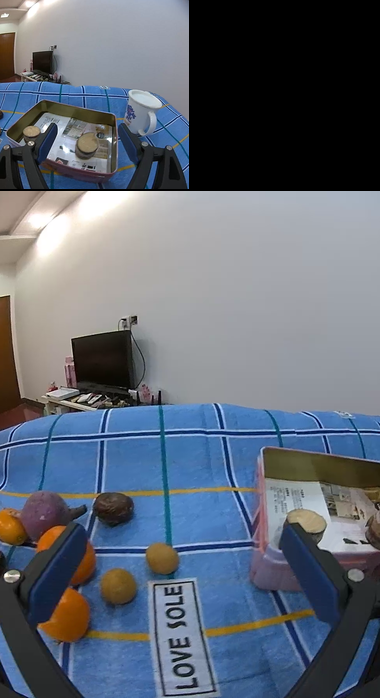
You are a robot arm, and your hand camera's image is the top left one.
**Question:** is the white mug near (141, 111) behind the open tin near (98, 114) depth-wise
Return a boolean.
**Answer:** false

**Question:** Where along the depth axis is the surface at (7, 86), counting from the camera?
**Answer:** 25 cm

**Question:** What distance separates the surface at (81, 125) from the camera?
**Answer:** 23 cm

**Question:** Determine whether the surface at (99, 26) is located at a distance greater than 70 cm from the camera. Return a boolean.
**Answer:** true

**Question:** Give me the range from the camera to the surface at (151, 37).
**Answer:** 80 cm

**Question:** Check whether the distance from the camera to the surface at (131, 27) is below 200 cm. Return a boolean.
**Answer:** true

